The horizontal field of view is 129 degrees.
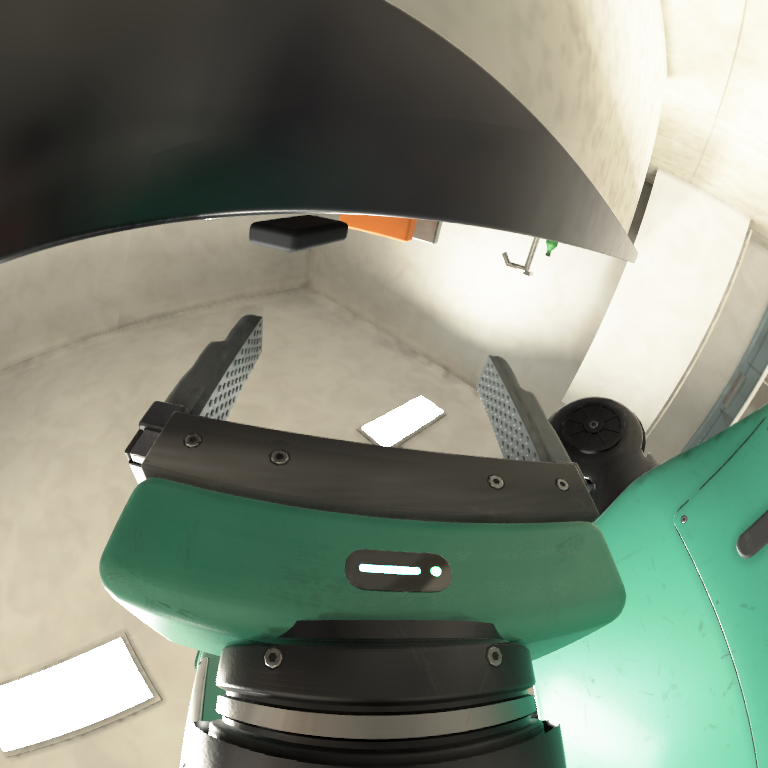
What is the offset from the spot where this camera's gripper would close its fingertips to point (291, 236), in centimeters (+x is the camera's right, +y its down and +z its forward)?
(-3.1, -4.1, -4.5)

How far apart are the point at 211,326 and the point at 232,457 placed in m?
5.354

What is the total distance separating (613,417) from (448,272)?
4422mm

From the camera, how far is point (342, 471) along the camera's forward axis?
0.071 metres

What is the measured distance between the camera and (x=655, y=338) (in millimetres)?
2257

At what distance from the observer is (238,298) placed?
5615 millimetres

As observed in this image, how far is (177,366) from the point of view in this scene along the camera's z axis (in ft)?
12.298

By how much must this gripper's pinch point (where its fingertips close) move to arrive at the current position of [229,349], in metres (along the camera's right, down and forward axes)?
(-0.055, 0.002, -0.042)

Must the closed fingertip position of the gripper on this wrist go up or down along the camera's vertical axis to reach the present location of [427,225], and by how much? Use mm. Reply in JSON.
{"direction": "up", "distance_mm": 107}

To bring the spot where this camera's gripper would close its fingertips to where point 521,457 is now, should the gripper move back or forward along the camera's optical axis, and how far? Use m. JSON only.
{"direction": "back", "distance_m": 0.046}

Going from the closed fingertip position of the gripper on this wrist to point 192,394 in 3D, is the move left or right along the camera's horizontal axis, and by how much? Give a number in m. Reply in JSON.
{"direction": "left", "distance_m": 0.057}

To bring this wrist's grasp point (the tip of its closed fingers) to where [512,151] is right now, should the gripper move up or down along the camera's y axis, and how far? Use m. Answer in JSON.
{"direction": "up", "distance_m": 0.063}

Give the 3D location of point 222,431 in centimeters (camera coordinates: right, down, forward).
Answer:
(-3.7, 1.1, 7.2)

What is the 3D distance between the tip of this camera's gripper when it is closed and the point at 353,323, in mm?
5535

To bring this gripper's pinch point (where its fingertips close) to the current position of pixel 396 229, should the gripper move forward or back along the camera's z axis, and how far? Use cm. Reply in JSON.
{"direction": "forward", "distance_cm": 3.6}

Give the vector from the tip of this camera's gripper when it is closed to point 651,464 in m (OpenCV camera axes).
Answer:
(0.233, 0.084, 0.060)

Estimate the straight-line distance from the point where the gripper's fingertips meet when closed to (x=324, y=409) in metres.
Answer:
3.607

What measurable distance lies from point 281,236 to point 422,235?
0.513 ft

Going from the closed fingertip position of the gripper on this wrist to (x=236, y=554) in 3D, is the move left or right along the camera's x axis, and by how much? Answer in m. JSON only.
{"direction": "left", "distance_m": 0.021}

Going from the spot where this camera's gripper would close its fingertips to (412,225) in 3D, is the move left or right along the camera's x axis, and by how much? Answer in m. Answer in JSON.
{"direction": "right", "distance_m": 0.022}
